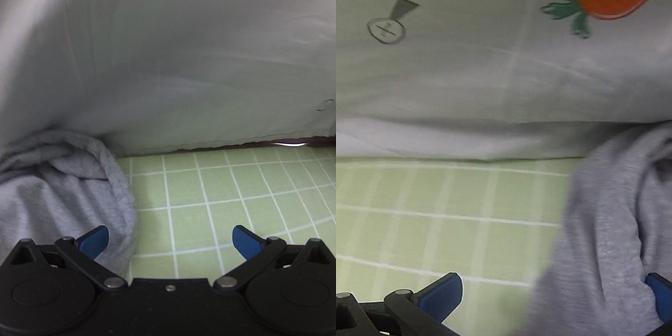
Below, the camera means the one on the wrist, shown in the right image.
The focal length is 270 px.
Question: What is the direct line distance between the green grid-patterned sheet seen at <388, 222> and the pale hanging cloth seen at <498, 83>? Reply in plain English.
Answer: From the green grid-patterned sheet seen at <388, 222> to the pale hanging cloth seen at <498, 83> it is 14.0 cm.

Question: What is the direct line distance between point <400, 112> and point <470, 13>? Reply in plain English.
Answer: From point <400, 112> to point <470, 13> it is 11.4 cm.

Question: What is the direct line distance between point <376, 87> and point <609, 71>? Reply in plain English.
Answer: From point <376, 87> to point <609, 71> it is 17.5 cm.

